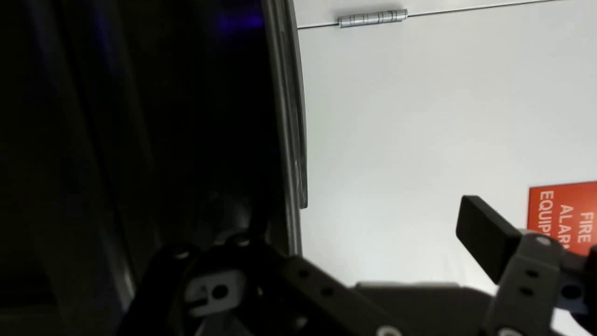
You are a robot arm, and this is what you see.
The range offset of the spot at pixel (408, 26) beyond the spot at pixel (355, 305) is 54 cm.
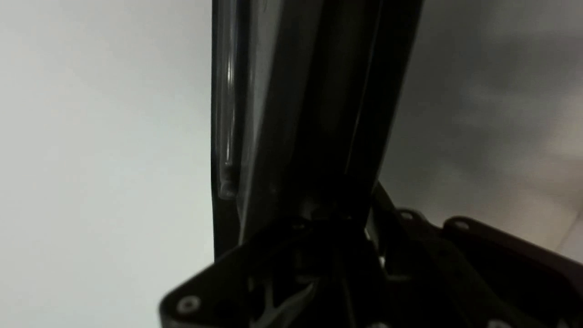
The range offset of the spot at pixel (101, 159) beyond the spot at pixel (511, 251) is 28 cm.
